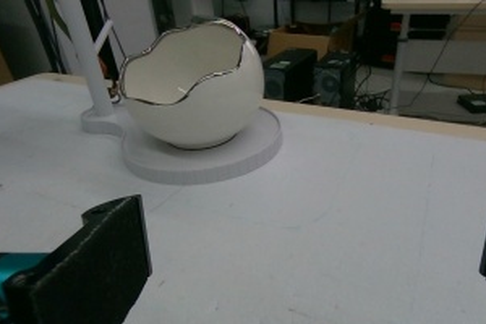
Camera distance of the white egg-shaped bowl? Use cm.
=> It's 29.1 centimetres away.
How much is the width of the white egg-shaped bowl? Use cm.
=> 12.0 centimetres
